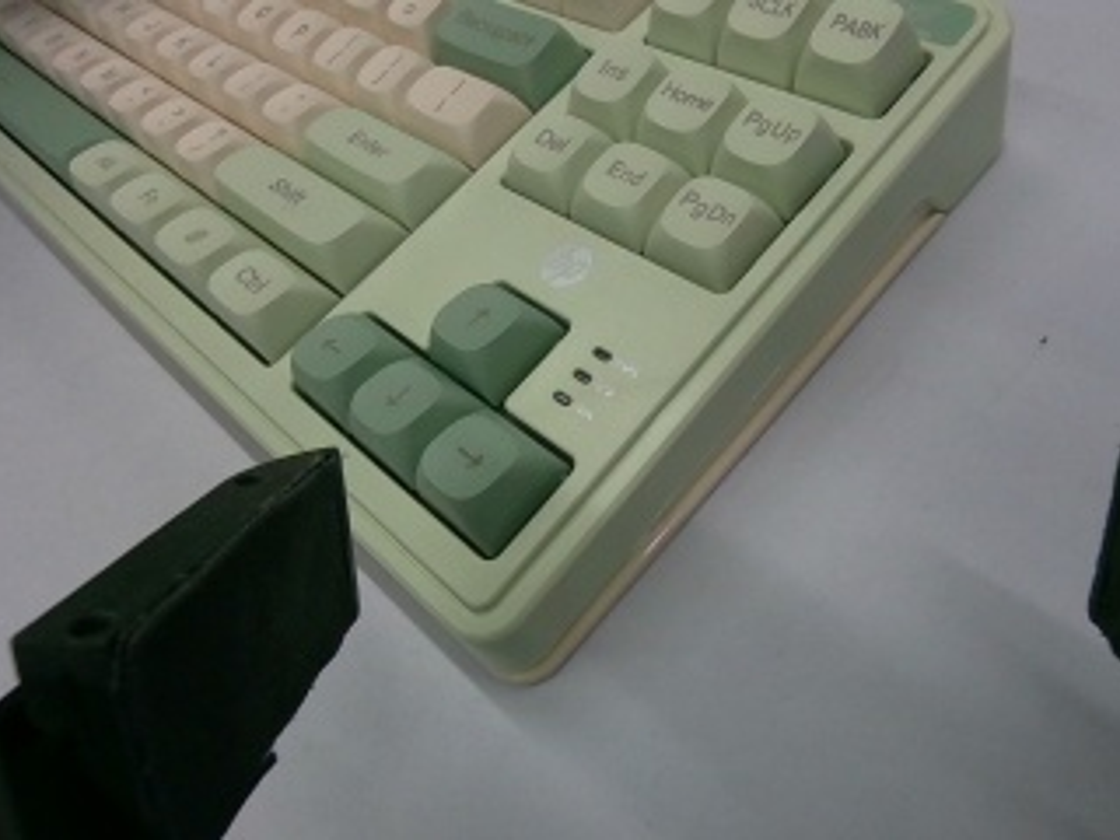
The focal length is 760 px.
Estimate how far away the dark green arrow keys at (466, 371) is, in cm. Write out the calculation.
Actual span ~ 3.5 cm
Edge pixels: (385, 463), (527, 304)
Span in the image = sqrt((527 - 385)**2 + (463 - 304)**2) = 213 px
Depth = focal length * actual span / span in the image = 760 * 3.5 / 213 = 12.5 cm
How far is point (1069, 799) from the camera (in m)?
0.10
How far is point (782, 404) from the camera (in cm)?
13.8
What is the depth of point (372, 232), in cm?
14.9
